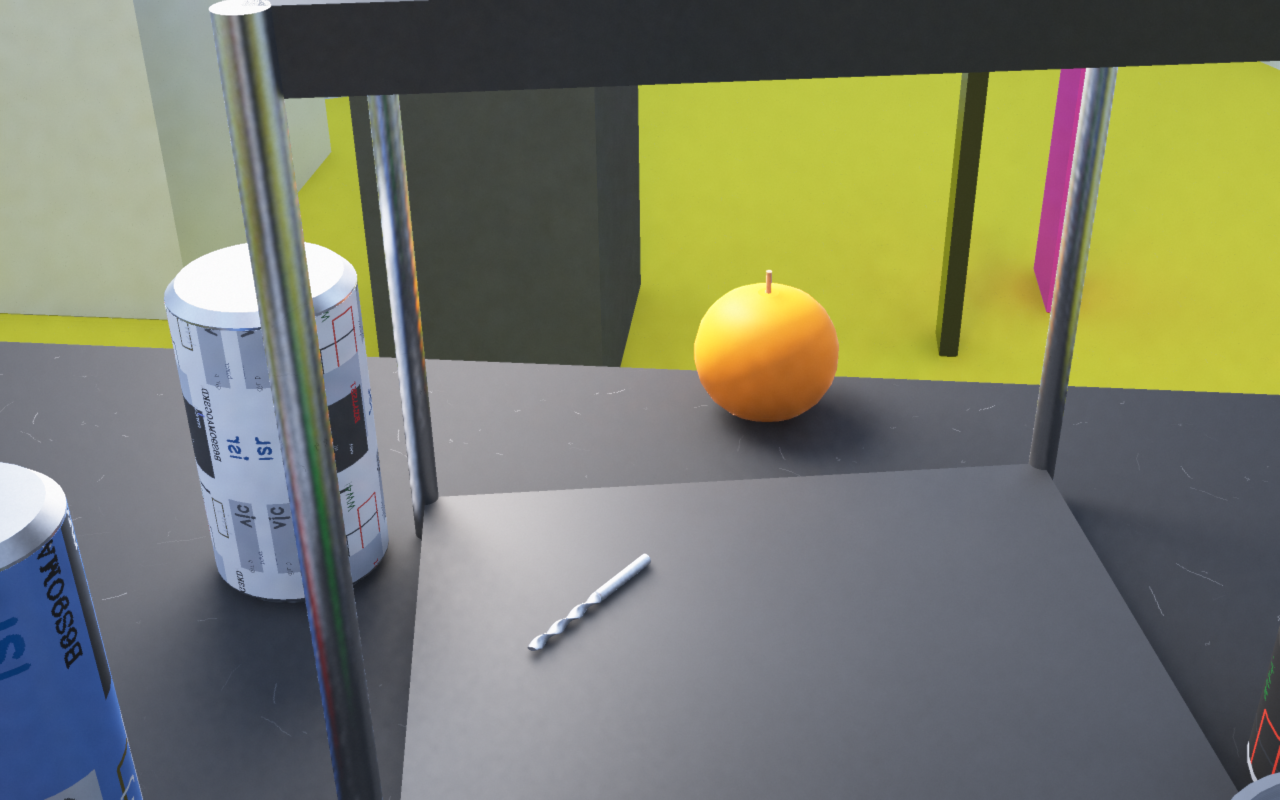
Between the can at (248, 425) and the surface at (596, 330), what's the distance?
Options: 91.1 cm | 25.2 cm | 47.9 cm | 173.3 cm
173.3 cm
How far apart are the surface at (1015, 183) and the surface at (585, 574) in real space, point to point?
Options: 539.7 cm | 287.1 cm | 1014.5 cm
287.1 cm
What is the depth value of the surface at (1051, 461)?
Options: 32.7 cm | 103.7 cm | 58.2 cm
58.2 cm
For this image, determine the depth of the can at (248, 425).
Options: 49.9 cm | 29.3 cm | 84.9 cm
49.9 cm
What's the straight distance from the surface at (582, 708) over to the surface at (1051, 461)?
Options: 11.8 cm | 23.0 cm
23.0 cm
Give me the range from the camera to the surface at (585, 574).
Options: 52.8 cm | 88.7 cm
52.8 cm
How much extra depth does the surface at (1015, 183) have over the surface at (1084, 243)?
Options: 268.1 cm | 179.0 cm
268.1 cm
